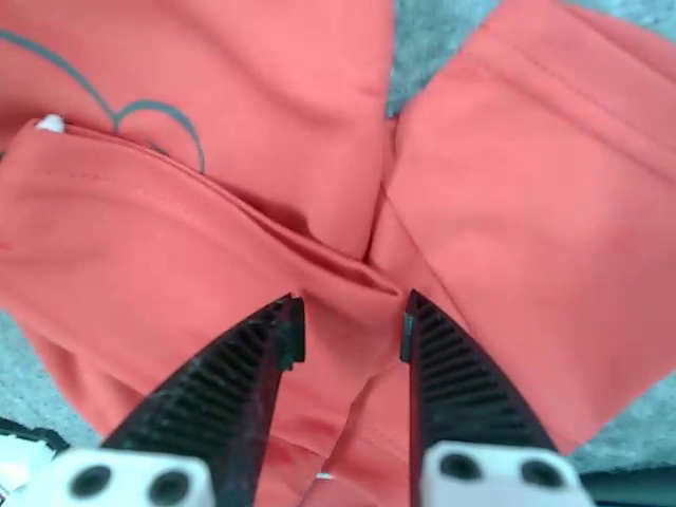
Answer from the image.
Judging by eye, point (x=204, y=294) is 16.5 cm from the camera.
Between point (x=54, y=196) and point (x=204, y=294), the distance is 5.8 cm.
Ranking point (x=530, y=292) and point (x=116, y=319) by depth, the farther comes out as point (x=116, y=319).
The range from the camera to point (x=42, y=262) is 16.8 cm.
Between point (x=54, y=196) and point (x=505, y=155), the one more in the foreground is point (x=505, y=155).
Point (x=539, y=346) is at a depth of 15.3 cm.
A straight line from point (x=42, y=262) to point (x=505, y=155) would be 15.5 cm long.
